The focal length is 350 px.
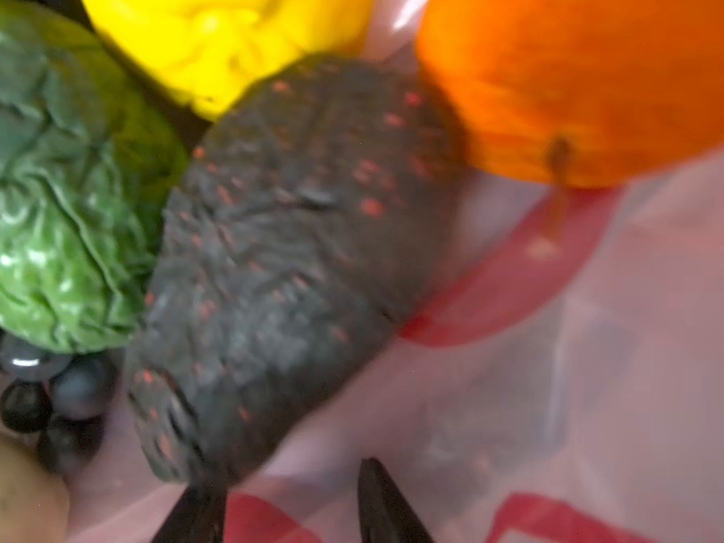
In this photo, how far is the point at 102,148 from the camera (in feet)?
0.201

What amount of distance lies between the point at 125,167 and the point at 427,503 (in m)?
0.110

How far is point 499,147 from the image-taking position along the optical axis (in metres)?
0.077

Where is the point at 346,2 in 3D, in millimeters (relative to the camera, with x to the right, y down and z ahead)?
(-4, -49, 69)

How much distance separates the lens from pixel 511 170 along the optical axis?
8.3cm

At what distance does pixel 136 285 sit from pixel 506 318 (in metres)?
0.092

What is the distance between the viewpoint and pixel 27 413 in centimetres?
9.1

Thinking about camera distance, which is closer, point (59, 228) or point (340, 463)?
point (59, 228)

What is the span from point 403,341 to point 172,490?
86 mm

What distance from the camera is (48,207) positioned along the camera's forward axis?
0.056 metres

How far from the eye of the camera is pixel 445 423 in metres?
0.102

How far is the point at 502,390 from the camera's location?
0.334ft

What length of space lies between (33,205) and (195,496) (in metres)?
0.064

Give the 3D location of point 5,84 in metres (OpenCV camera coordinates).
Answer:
(-0.066, -0.033, 0.054)

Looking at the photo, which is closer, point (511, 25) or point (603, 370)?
point (511, 25)

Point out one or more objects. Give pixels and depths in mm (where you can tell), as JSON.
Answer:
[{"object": "green avocado", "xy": [19, 185], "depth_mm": 54}, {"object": "dark avocado", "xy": [290, 262]}, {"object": "lemon", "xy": [226, 23], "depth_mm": 61}]

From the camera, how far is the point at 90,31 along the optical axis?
6.8 cm
